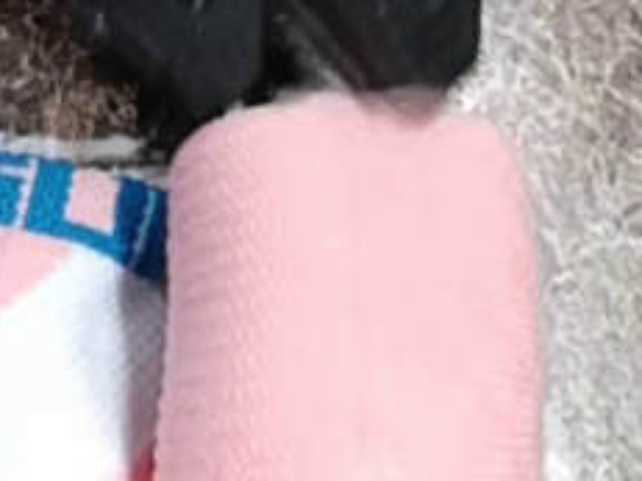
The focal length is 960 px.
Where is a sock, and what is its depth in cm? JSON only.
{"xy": [357, 379], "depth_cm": 8.5}
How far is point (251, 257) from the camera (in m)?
0.090
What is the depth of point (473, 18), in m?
0.103
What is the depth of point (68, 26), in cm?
13.6
